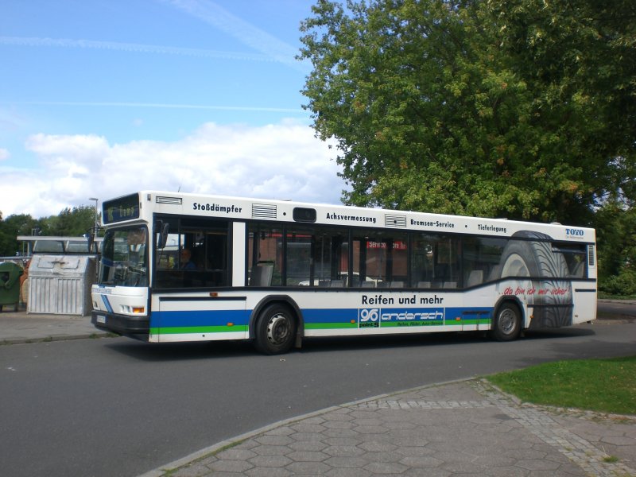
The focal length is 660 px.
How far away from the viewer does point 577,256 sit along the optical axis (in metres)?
17.5

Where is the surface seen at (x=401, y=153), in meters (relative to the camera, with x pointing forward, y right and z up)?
(23.08, 2.90, 2.99)

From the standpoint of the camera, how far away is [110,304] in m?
11.5

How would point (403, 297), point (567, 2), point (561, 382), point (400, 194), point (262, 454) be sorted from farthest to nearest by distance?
point (400, 194) → point (403, 297) → point (567, 2) → point (561, 382) → point (262, 454)

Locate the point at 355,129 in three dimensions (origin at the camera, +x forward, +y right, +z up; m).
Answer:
(23.95, 1.37, 3.93)

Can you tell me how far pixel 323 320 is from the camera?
1296 cm

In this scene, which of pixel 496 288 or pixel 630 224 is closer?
pixel 496 288

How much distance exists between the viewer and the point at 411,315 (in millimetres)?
14281

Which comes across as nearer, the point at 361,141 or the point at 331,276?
the point at 331,276

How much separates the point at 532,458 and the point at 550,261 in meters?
12.0

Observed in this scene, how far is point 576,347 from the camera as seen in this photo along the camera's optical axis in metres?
15.0

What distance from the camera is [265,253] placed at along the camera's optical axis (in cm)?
1224

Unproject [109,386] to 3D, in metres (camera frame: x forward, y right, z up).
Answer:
(8.88, -2.81, -1.99)

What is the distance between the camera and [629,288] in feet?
126

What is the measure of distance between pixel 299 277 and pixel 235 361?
82.1 inches

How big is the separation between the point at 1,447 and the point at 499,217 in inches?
818

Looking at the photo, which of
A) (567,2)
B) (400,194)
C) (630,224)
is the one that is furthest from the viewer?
(630,224)

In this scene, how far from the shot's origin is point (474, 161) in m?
24.0

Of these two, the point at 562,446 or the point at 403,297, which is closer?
the point at 562,446

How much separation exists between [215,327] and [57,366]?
2.61 m

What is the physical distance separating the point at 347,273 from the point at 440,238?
2.77m

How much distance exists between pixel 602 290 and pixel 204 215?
34.0m

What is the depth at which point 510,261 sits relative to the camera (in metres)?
16.0
